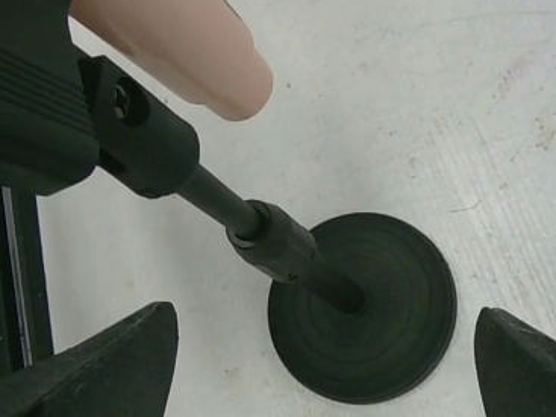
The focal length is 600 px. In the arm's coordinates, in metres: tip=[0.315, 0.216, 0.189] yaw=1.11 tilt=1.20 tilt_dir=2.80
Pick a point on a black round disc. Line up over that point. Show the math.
Black round disc: pixel (367, 355)
Spot straight below the gripper: (431, 385)
Gap right in the picture ≈ -0.034 m
Gap up in the picture ≈ 0.017 m
Picture right, in the arm's axes = (cos(yaw), sin(yaw)) = (cos(1.11), sin(1.11)) = (0.445, 0.896)
Picture up, in the arm's axes = (-sin(yaw), cos(yaw)) = (-0.896, 0.445)
Move = gap right * picture right + gap up * picture up = -0.034 * (0.445, 0.896) + 0.017 * (-0.896, 0.445) = (-0.030, -0.023) m
New position = tip + move = (0.315, 0.216) + (-0.030, -0.023) = (0.285, 0.193) m
Distance to move = sqrt((-0.030)^2 + (-0.023)^2) = 0.038 m
Already lined up (within 0.02 m)? 0.038 >= 0.02, so no
